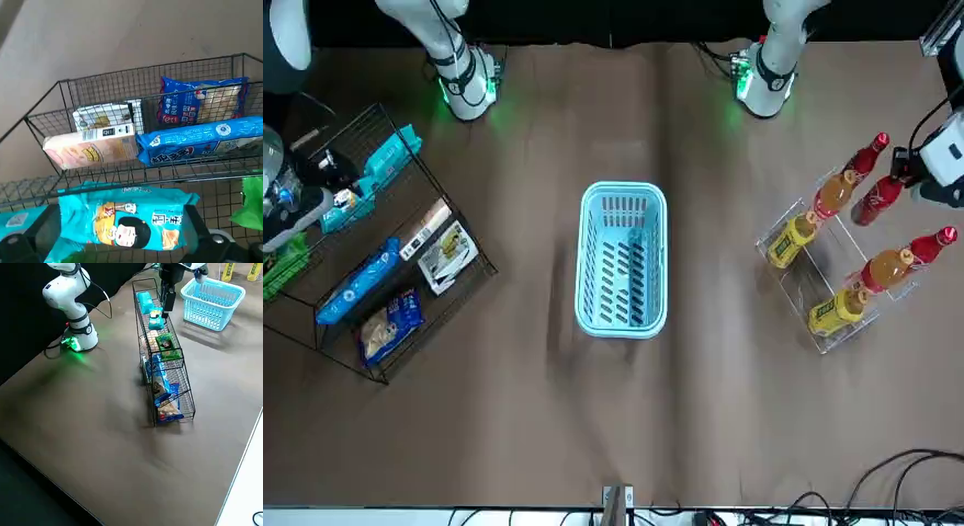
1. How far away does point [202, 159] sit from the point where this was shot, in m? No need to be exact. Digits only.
0.37
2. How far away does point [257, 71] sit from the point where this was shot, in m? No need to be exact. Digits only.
0.49
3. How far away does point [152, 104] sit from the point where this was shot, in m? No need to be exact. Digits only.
0.52
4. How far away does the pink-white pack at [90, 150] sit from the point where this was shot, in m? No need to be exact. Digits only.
0.37
